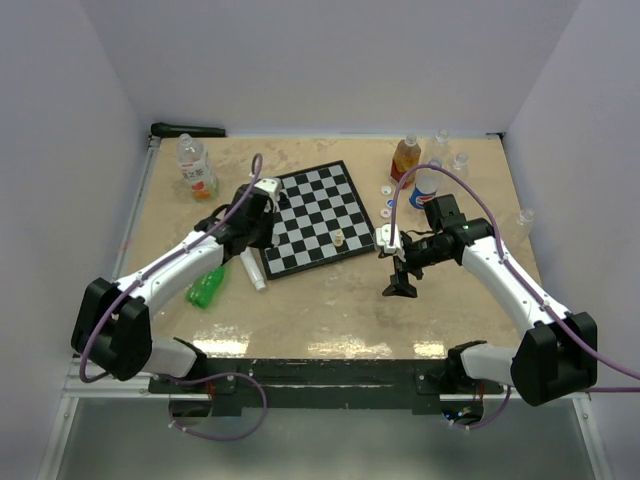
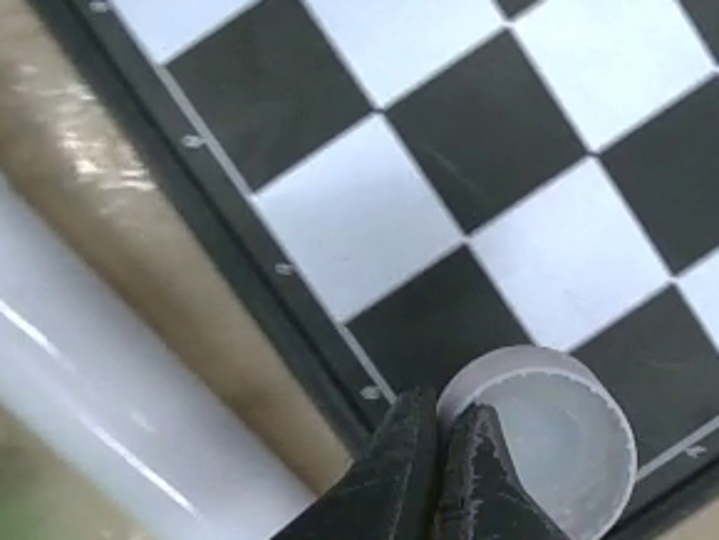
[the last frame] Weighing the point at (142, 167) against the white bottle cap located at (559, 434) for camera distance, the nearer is the white bottle cap located at (559, 434).
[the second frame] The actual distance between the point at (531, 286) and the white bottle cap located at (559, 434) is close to 80 millimeters.
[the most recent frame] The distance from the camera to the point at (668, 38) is 214 millimeters.
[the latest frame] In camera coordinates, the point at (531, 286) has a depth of 224 millimeters.
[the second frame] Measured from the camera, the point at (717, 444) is 226 millimeters away.
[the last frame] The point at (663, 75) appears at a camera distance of 215 millimeters.
